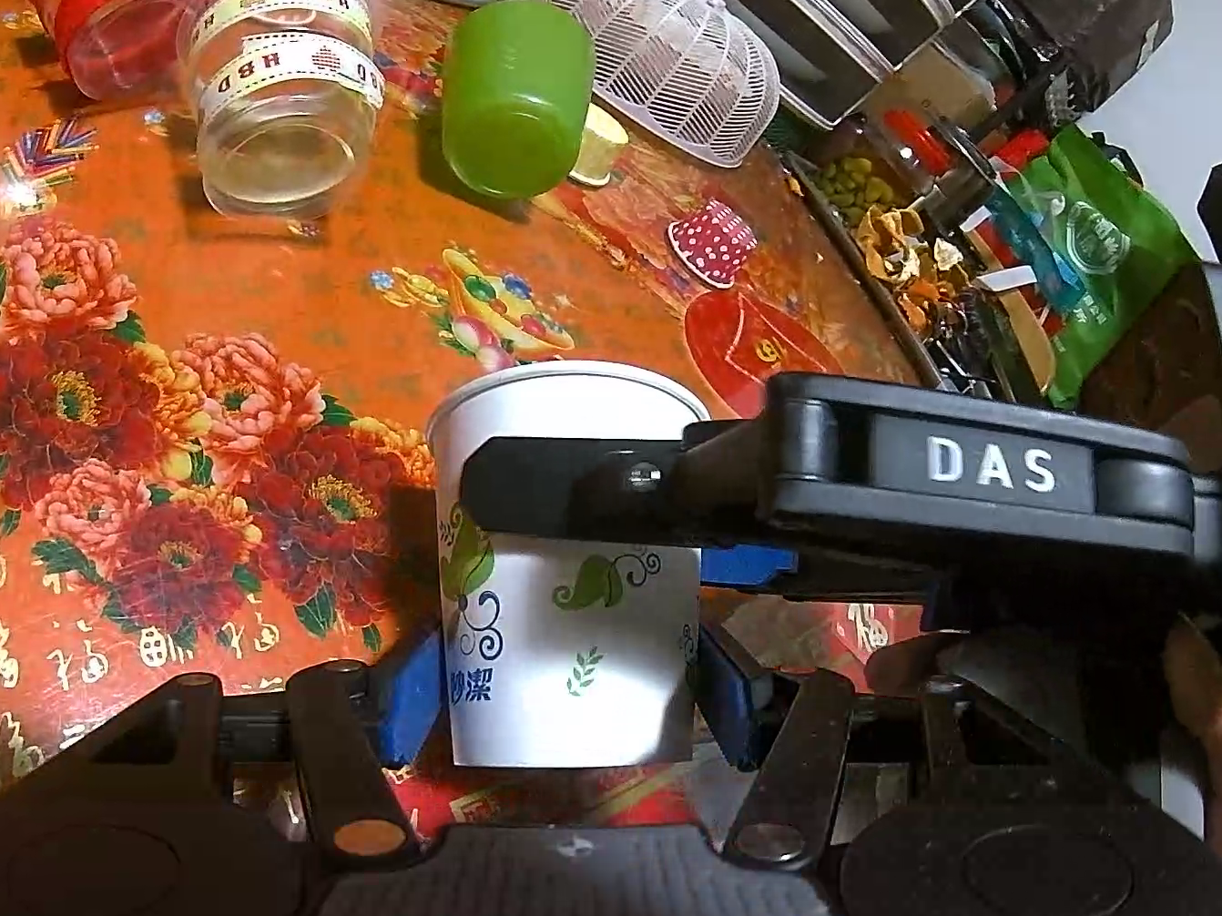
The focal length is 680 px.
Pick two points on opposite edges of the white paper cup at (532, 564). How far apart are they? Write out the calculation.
Physical size: about 5.2 cm
Edges: (439, 564), (697, 564)
Size in pixels = 697 - 439 = 258 px
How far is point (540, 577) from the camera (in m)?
0.126
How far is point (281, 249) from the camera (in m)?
0.201
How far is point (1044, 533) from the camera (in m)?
0.068
